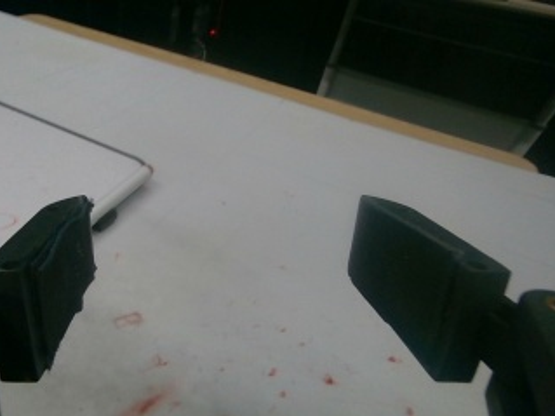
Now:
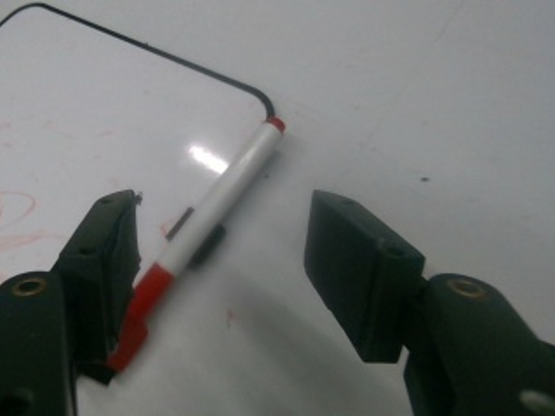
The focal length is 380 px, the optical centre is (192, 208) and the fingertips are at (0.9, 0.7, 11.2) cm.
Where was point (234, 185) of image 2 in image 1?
[121, 193]
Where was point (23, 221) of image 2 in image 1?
out of view
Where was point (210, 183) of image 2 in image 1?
[105, 192]
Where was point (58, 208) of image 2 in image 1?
[1, 200]
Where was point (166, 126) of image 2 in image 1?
[79, 166]
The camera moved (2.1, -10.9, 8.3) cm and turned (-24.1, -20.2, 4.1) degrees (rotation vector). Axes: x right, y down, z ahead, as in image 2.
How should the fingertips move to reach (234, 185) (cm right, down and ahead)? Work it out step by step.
In image 1: (121, 193)
Lens distortion: small
Without the rotation = (121, 193) rotated by (24.1, 20.2, -4.1) degrees = (251, 19)
Shift in y = 19 - 185 = -166 px
Pixels from centre = 19 - 208 = -189 px
Depth = (focal length * move down - pixels from centre * move ahead) / shift = (380 * (-10.9) - (-189) * 8.3) / (-166) = (-4142 - (-1568.7)) / (-166) = -2573.3 / (-166) = 15.5 cm
Right of the camera = (x - centre x) * depth / focal length = (234 - 192) * 15.5 / 380 = 1.7 cm
Down from the camera = (y - centre y) * depth / focal length = (185 - 208) * 15.5 / 380 = -0.9 cm
Offset = (right, down, depth) - fingertips = (1.7, -0.9, 15.5) - (0.9, 0.7, 11.2) = (0.8, -1.6, 4.3) cm
Between the fingers? no
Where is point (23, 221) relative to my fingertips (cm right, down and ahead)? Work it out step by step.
In image 1: out of view, so can't triangulate
Estimated depth: about 17.3 cm
Right of the camera = (x - centre x) * depth / focal length = (23 - 192) * 17.3 / 380 = -7.7 cm
Down from the camera = (y - centre y) * depth / focal length = (221 - 208) * 17.3 / 380 = 0.6 cm
Offset = (right, down, depth) - fingertips = (-7.7, 0.6, 17.3) - (0.9, 0.7, 11.2) = (-8.6, -0.1, 6.1) cm
Between the fingers? no
